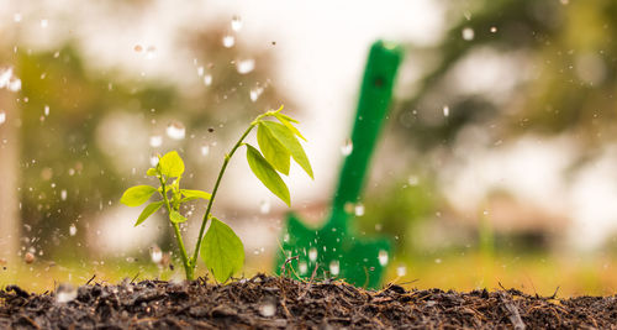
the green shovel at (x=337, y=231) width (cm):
7.5
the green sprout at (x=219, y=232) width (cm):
8.6
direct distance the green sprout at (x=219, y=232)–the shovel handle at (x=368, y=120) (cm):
18.2
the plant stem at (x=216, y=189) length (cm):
9.0
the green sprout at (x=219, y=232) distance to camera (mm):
403
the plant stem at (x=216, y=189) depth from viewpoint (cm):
39.3
